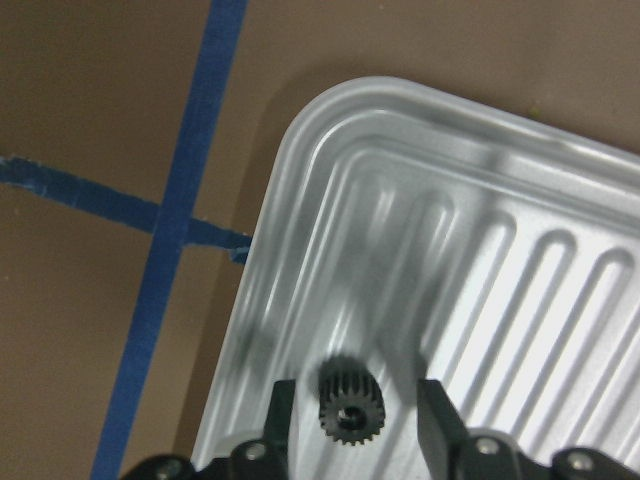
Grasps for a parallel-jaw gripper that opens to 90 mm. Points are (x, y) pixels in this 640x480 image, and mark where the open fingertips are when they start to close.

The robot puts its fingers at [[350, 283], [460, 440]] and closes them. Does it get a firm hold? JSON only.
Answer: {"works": false, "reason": "misses"}

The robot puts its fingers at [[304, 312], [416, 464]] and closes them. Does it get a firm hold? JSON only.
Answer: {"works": true}

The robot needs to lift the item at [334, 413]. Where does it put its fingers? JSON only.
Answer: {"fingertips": [[285, 402], [415, 395]]}

